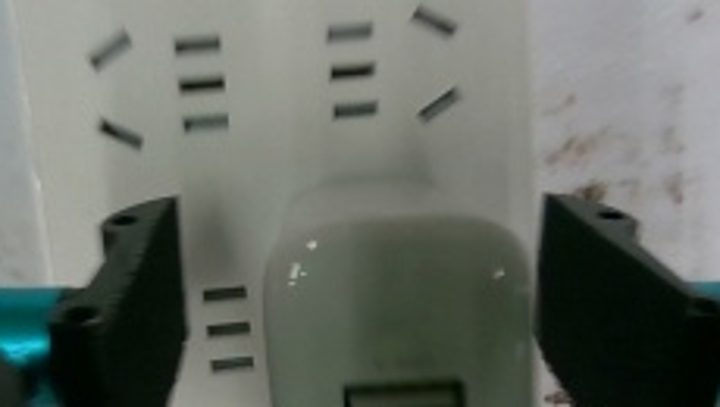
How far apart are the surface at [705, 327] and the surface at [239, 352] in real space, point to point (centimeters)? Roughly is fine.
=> around 7cm
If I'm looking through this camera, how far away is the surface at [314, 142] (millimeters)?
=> around 116mm
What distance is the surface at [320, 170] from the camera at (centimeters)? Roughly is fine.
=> around 12cm
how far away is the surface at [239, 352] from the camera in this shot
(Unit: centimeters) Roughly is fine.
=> around 12cm
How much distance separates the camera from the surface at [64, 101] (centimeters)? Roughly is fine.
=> around 11cm
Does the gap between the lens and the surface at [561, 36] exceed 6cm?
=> yes
